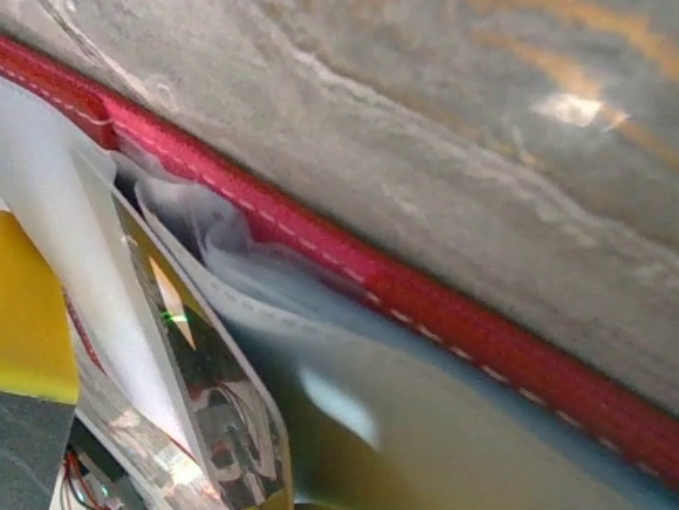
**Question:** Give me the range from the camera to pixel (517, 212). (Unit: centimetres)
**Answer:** 4.5

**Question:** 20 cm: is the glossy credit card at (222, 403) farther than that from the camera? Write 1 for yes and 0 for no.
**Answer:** 0

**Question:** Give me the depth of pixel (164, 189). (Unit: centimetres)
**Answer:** 7.7

